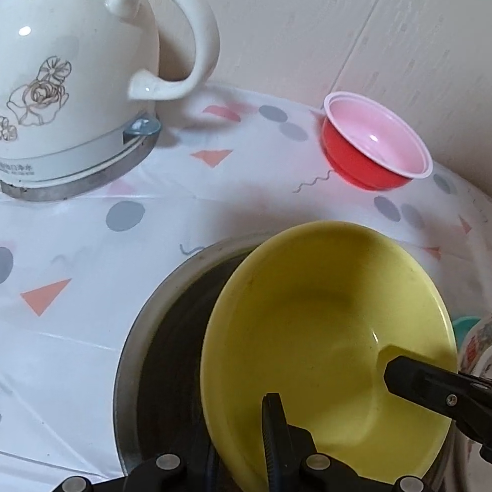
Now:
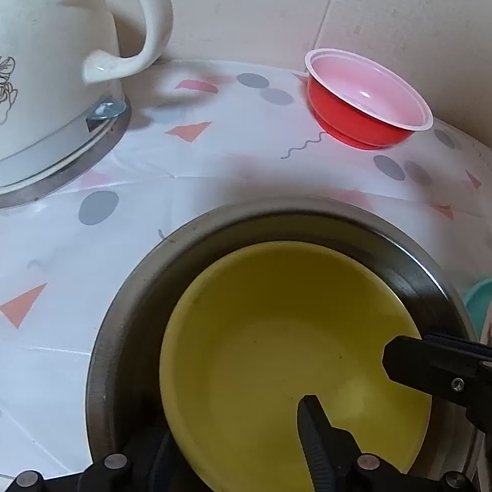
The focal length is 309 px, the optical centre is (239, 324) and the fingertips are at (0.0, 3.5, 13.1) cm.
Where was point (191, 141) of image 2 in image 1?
[213, 166]
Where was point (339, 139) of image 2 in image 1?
[345, 179]
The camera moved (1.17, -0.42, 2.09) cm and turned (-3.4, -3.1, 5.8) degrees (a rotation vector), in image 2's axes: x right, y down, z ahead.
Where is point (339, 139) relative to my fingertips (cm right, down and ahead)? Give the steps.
Same point in image 1: (345, 179)
Lens distortion: too large to triangulate
Depth ≈ 19.6 cm
Right of the camera ≈ 7.6 cm
Down from the camera ≈ -14.0 cm
Offset = (right, down, depth) - fingertips = (7.6, -14.0, 19.6) - (0.0, 3.5, 13.1) = (7.6, -17.5, 6.5) cm
If I closed now, would that point be between the fingertips? no
